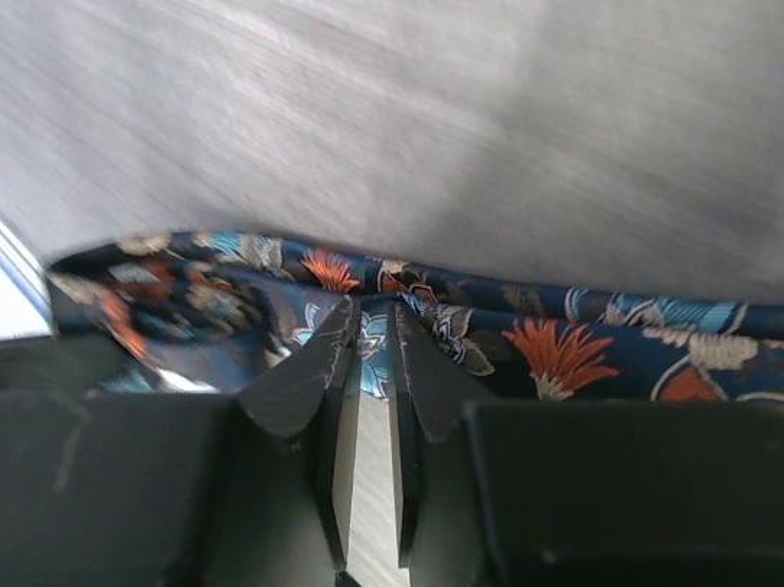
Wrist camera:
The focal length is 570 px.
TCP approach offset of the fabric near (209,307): 21 mm
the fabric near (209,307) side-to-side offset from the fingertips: left by 54 mm
